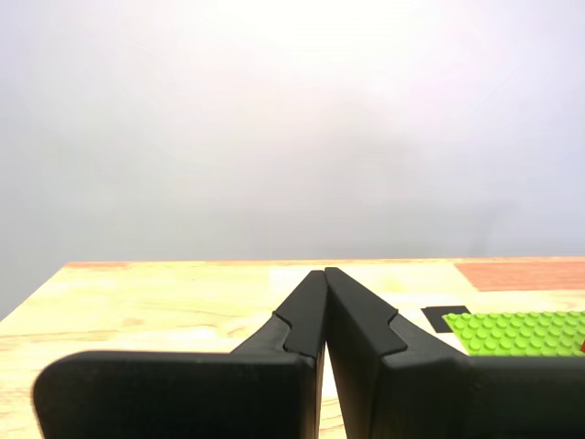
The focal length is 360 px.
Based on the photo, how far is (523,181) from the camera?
3.483 ft

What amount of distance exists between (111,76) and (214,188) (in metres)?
0.374

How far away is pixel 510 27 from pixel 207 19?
30.00 inches

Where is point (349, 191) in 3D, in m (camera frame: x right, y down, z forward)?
(0.173, -0.079, 1.043)

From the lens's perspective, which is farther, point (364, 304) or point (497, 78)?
point (497, 78)

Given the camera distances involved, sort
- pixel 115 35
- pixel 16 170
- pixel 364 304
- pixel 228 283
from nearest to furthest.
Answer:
pixel 364 304
pixel 228 283
pixel 115 35
pixel 16 170

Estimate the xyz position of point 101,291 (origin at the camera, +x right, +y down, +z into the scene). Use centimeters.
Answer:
(-23.6, 9.0, 44.5)

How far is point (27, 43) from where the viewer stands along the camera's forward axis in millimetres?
833

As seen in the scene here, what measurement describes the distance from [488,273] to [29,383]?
544 millimetres

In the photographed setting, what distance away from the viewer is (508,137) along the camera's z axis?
1011 millimetres

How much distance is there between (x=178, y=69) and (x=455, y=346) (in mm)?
848

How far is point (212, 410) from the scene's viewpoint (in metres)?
0.036

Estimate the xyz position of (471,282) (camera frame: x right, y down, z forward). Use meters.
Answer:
(0.244, 0.085, 0.481)

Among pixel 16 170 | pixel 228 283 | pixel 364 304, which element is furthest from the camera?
pixel 16 170

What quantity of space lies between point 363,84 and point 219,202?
50.3 cm

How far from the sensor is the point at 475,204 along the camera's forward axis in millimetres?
1082

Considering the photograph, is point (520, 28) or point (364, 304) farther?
point (520, 28)

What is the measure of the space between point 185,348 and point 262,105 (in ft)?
2.367

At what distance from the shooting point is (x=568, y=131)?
3.318 ft

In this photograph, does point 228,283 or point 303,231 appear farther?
point 303,231

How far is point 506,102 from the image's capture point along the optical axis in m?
0.974

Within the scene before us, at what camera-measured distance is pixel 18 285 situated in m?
1.056

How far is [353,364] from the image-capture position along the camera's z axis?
0.074 meters
